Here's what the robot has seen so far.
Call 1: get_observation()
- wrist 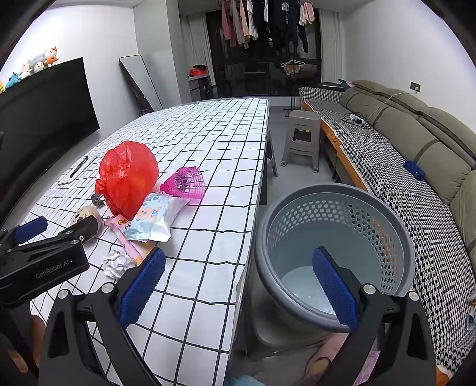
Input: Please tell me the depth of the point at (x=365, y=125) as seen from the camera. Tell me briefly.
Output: Estimated at 1.38 m.
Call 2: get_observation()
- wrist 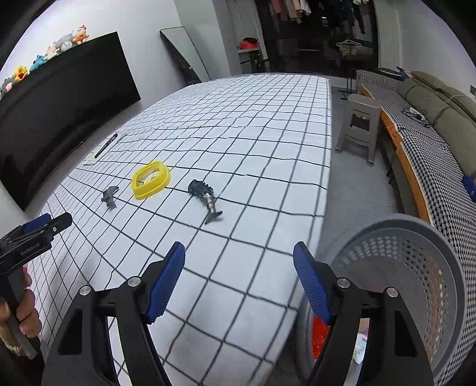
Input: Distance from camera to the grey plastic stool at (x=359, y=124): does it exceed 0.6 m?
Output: yes
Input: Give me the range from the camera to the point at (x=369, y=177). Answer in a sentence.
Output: That's 1.14 m.
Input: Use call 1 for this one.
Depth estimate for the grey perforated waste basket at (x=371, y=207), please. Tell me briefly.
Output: Roughly 0.29 m.
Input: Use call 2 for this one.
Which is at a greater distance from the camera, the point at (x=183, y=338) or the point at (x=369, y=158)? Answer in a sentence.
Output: I think the point at (x=369, y=158).
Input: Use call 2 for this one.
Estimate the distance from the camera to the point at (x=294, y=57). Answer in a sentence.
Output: The camera is 2.51 m from the point at (x=294, y=57).
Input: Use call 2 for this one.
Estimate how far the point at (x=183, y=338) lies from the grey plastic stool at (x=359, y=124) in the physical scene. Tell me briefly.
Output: About 1.66 m apart.
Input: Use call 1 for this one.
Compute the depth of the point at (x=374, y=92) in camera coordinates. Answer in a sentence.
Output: It's about 1.44 m away.
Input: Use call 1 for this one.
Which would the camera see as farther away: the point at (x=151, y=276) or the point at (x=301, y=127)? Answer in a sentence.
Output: That's the point at (x=301, y=127).
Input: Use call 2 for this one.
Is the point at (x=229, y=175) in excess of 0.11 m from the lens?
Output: yes
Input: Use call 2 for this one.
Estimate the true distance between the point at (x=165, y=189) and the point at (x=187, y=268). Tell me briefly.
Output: ~0.14 m
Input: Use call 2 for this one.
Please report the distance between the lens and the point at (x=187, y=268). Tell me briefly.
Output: Maybe 0.17 m.
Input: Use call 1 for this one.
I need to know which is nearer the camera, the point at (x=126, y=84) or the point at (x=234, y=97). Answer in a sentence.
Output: The point at (x=126, y=84) sits closer.
